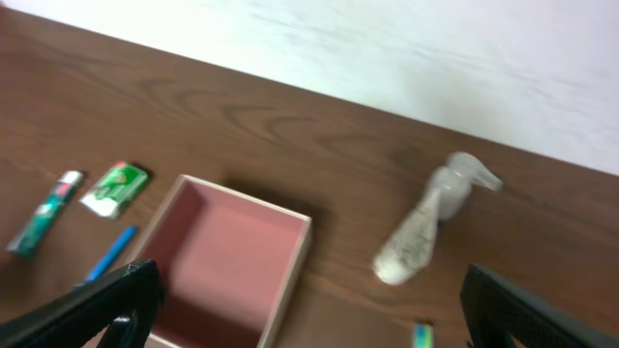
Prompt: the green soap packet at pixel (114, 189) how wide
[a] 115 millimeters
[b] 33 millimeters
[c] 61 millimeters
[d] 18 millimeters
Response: c

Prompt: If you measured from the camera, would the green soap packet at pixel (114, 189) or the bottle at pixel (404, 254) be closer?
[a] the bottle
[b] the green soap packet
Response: a

